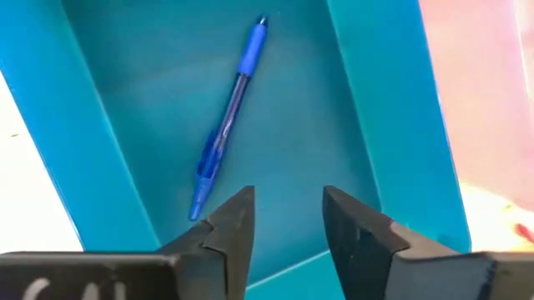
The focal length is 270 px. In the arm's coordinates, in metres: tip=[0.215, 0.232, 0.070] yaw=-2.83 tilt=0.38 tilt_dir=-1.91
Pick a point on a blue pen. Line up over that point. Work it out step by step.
Blue pen: at (227, 125)
Going straight down, the gripper lands at: (255, 174)
Offset right in the picture ≈ -0.019 m
Offset up in the picture ≈ 0.035 m
Picture right, in the arm's axes = (cos(yaw), sin(yaw)) = (cos(-2.83), sin(-2.83)) = (-0.952, -0.307)
Picture up, in the arm's axes = (-sin(yaw), cos(yaw)) = (0.307, -0.952)
Move = offset right × picture right + offset up × picture up = -0.019 × (-0.952, -0.307) + 0.035 × (0.307, -0.952) = (0.029, -0.027) m
New position = tip + move = (0.215, 0.232) + (0.029, -0.027) = (0.244, 0.205) m
Length of the move = √(0.029² + (-0.027)²) = 0.040 m
Lined up already (within 0.02 m)? 0.040 ≥ 0.02, so no
